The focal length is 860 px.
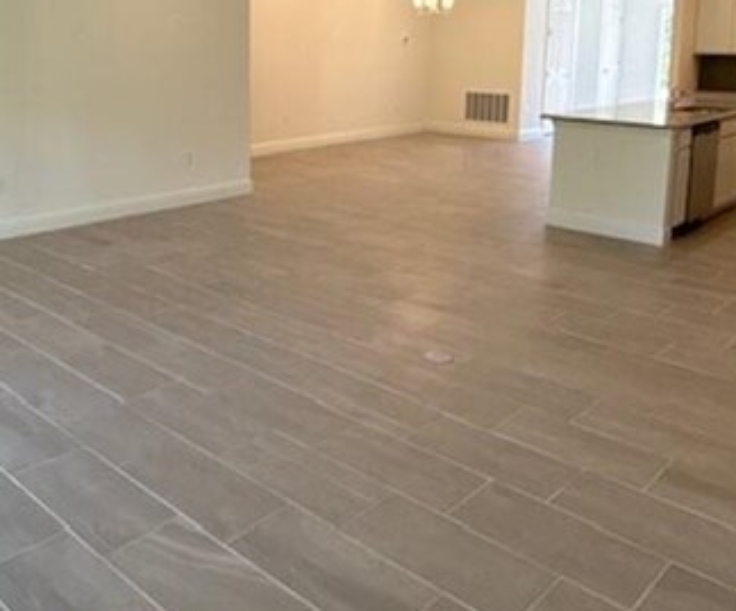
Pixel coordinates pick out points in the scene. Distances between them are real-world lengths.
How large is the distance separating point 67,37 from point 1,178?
1.24m

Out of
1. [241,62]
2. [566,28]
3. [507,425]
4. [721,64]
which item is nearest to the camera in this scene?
[507,425]

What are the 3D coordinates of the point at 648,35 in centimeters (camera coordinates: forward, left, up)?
(1598, -505, 494)

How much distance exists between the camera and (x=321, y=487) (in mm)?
3088

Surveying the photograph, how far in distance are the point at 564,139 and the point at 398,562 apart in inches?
204

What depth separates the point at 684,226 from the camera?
7.28 metres

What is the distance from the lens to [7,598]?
94.9 inches

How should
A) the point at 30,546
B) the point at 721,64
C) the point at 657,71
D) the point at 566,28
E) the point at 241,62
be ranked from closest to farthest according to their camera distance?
1. the point at 30,546
2. the point at 241,62
3. the point at 721,64
4. the point at 566,28
5. the point at 657,71

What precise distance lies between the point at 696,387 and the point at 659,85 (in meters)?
13.6

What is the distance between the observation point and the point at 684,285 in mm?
5792

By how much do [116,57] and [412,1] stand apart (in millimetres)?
6705

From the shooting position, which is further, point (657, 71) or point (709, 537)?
point (657, 71)

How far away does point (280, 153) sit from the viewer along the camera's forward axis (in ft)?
35.9

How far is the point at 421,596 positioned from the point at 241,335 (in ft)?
7.57

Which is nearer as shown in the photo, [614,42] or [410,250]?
[410,250]

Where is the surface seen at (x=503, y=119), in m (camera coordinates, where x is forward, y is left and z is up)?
(12.89, -1.97, 2.78)

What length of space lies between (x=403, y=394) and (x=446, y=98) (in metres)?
10.2

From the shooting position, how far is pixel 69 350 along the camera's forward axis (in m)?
4.25

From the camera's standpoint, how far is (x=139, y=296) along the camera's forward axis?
5.16m

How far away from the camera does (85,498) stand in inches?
116

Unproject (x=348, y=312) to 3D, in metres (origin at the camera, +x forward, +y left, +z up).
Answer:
(5.01, 0.12, -0.03)

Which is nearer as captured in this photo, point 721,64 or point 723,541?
point 723,541

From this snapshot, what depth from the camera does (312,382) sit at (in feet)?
13.1
